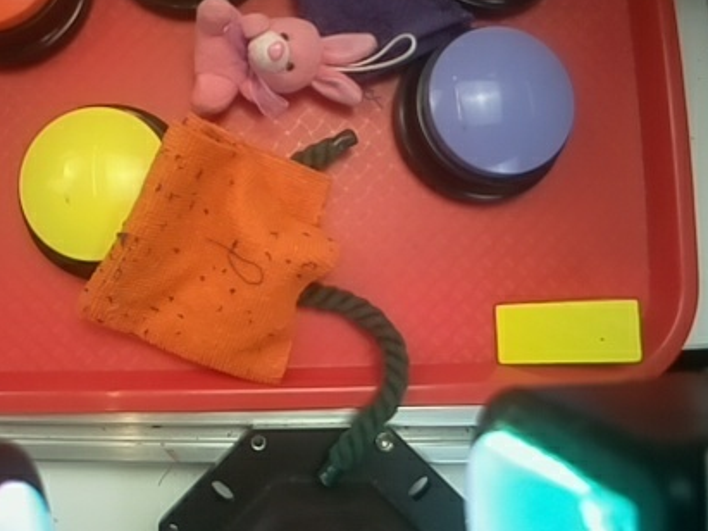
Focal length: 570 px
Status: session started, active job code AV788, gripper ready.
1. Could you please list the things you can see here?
I can see a red tray, yellow, blue and orange buttons, a pink plush rabbit, an orange cloth, a dark purple cloth, a dark green rope and a yellow block.
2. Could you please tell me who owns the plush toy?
I can't tell who owns it from the photo.
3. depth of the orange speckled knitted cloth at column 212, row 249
It's roughly 9.8 inches from the lens.
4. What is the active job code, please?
It is AV788.
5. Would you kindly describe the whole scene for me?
A red tray holds several round buttons with black bases, a pink plush rabbit, a dark cloth and a yellow rectangular block. An orange cloth with dark specks partly covers a yellow button and a dark green rope, which hangs over the tray's edge. Dark gripper parts and a teal glow are visible along the bottom.
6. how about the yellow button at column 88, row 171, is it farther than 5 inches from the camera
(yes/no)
yes
